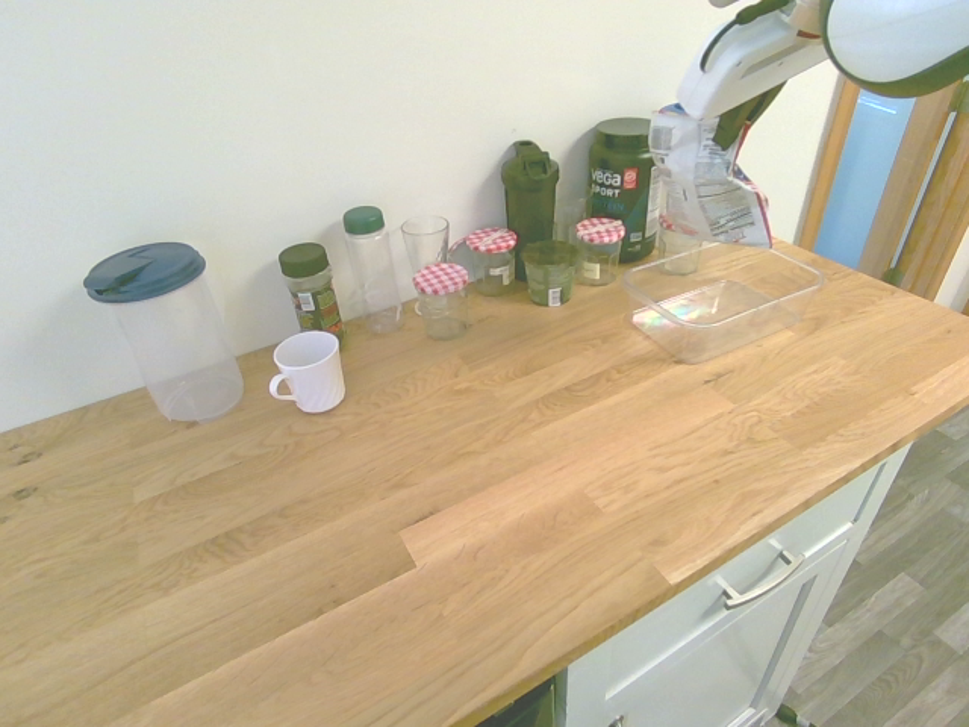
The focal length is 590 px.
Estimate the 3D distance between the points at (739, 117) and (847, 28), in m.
0.245
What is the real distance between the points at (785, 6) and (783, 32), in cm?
1.8
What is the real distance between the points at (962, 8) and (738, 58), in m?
0.173
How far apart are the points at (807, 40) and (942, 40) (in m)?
0.185
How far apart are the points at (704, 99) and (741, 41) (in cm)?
4.7
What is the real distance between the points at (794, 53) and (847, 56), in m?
0.174
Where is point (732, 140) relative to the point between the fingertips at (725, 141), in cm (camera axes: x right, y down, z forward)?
-0.4, 0.8, -2.5
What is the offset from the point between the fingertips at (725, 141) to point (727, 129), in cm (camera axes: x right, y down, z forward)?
-1.0, -0.2, -2.8
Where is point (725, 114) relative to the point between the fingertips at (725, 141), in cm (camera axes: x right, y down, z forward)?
-1.6, -1.2, -3.9
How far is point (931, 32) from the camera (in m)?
0.304
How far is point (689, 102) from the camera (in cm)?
49.8
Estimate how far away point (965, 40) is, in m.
0.299
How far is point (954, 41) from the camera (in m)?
0.303
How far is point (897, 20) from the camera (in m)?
0.310
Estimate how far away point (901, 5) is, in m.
0.305
